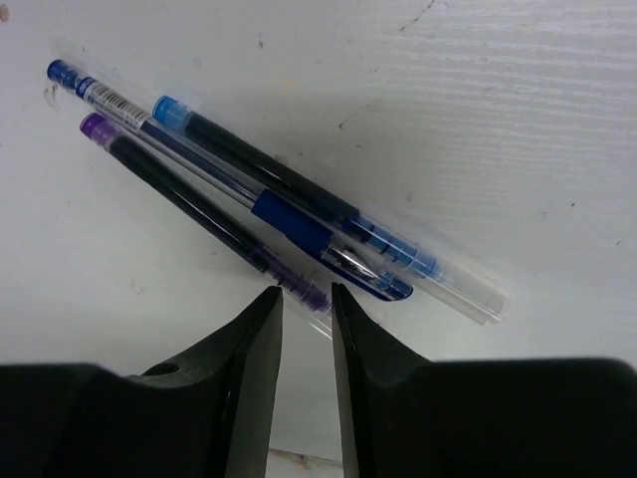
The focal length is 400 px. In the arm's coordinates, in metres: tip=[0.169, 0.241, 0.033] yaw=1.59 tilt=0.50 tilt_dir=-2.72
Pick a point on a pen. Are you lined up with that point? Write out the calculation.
Pen: at (313, 238)
Where the gripper would land: (312, 279)
Gap right in the image ≈ 0.003 m
Gap up in the image ≈ 0.023 m
Image right, in the arm's axes = (cos(yaw), sin(yaw)) = (cos(1.59), sin(1.59)) = (-0.019, 1.000)
Image up, in the arm's axes = (-sin(yaw), cos(yaw)) = (-1.000, -0.019)
Move = gap right * image right + gap up * image up = 0.003 * (-0.019, 1.000) + 0.023 * (-1.000, -0.019) = (-0.023, 0.003) m
Goal = tip + move = (0.169, 0.241) + (-0.023, 0.003) = (0.146, 0.244) m
Length of the move = sqrt((-0.023)^2 + 0.003^2) = 0.023 m
Lined up (within 0.02 m)? 0.023 >= 0.02, so no
